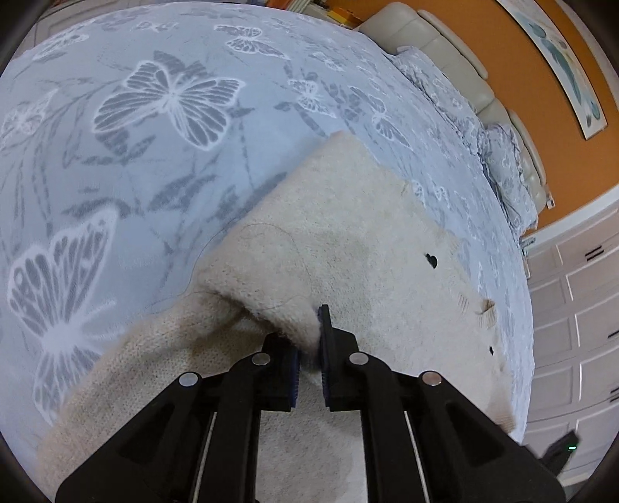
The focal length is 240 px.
[request] Which object has the greater depth, the point at (390,407) or the point at (214,312)?
[reply] the point at (214,312)
[request] Which object has the greater depth, the point at (475,139) or the point at (280,54)?
[reply] the point at (475,139)
[request] Which object has the greater depth, the point at (158,238) or the point at (506,286)?
[reply] the point at (506,286)
[request] Depth of the point at (154,216) from the viewer? Spell it out.
[reply] eleven centimetres
[request] Straight-line distance, the point at (158,238) to the point at (506,286)? Spell it out.
[reply] seventy-six centimetres
